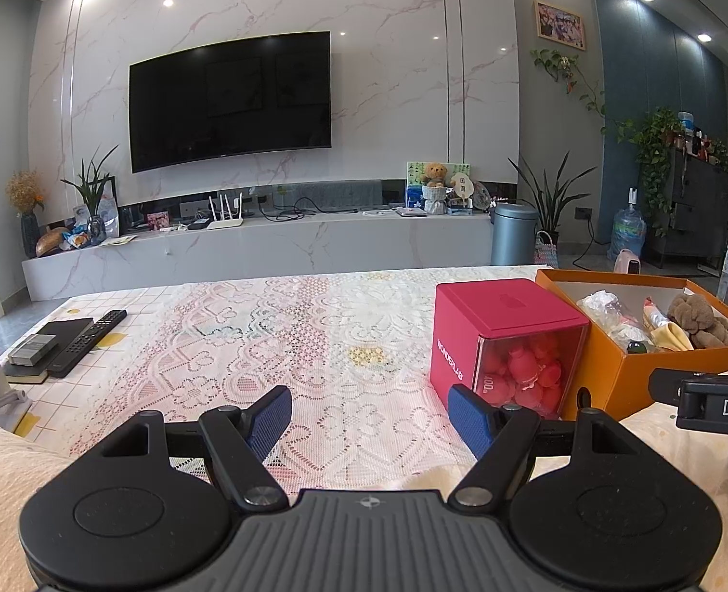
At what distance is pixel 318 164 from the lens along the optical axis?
6.324 feet

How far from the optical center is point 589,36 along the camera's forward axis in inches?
66.27

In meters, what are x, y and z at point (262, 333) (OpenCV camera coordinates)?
(-0.148, 0.054, 0.510)

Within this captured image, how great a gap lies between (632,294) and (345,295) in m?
0.473

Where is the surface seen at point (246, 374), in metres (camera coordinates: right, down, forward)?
(-0.143, 0.094, 0.413)

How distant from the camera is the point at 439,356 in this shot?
0.361 m

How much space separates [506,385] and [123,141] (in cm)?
234.2

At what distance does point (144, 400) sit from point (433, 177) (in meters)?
1.878

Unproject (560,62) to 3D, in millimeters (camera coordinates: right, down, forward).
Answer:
(1305, -1585, 1772)

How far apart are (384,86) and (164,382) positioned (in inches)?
76.01

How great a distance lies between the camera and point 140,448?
7.5 centimetres

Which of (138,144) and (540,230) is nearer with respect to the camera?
(138,144)

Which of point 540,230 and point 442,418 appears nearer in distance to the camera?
point 442,418

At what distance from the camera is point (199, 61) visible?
4.980 ft

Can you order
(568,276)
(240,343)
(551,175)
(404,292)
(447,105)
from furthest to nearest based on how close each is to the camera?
(551,175) > (447,105) > (404,292) > (240,343) > (568,276)

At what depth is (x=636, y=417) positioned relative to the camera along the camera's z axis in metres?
0.179

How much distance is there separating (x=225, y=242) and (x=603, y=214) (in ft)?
8.417

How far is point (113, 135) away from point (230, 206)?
0.952 m

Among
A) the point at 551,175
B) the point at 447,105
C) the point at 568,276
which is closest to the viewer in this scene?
the point at 568,276

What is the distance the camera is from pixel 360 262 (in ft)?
6.275

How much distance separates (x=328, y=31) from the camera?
1.544m

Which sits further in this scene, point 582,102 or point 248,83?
point 582,102

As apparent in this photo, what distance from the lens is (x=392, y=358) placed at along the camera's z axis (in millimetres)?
444
